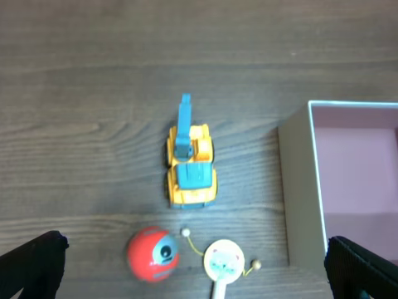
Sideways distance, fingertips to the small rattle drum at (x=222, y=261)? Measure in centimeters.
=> Right by 3.2cm.
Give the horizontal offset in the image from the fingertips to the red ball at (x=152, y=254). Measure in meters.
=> Left by 0.046m.
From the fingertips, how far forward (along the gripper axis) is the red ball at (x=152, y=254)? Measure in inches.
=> 5.2in.
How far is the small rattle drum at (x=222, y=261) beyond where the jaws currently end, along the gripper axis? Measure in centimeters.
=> 16.6cm.
